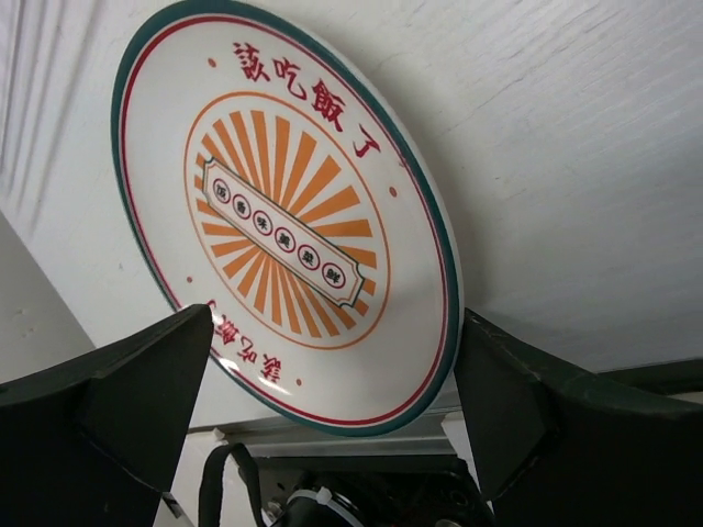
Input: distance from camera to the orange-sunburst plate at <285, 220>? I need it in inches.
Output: Roughly 6.7 in
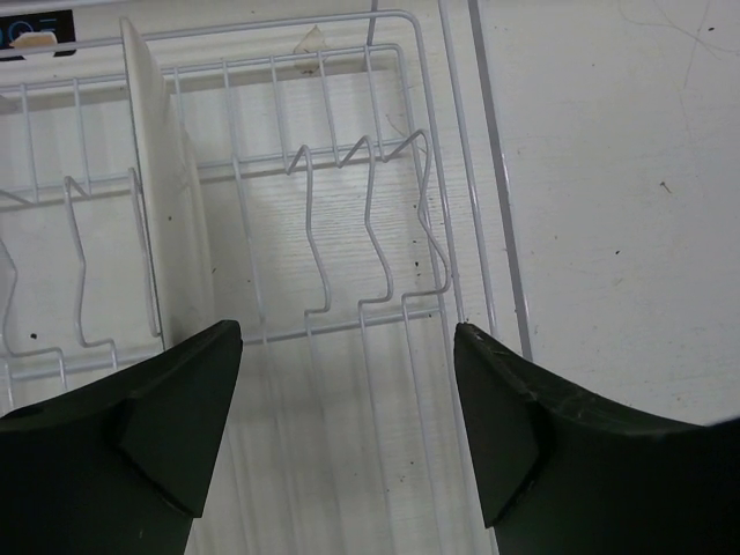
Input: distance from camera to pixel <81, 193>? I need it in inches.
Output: Roughly 11.5 in
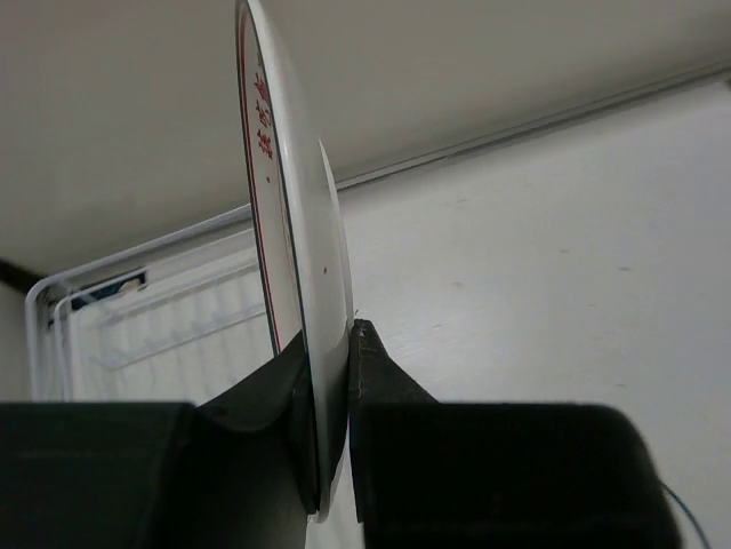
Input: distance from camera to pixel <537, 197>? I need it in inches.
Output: Roughly 23.6 in
